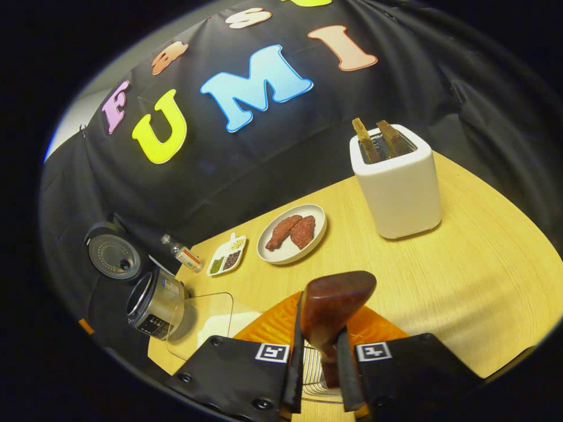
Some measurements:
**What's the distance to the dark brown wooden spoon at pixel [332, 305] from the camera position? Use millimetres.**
Around 68 mm

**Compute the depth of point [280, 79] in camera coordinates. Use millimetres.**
Around 537 mm

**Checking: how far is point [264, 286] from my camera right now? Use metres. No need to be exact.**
Around 0.40 m

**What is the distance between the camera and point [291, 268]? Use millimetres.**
Around 401 mm

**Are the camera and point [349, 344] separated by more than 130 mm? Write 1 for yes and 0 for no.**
0

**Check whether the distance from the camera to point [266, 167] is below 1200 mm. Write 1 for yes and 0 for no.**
1

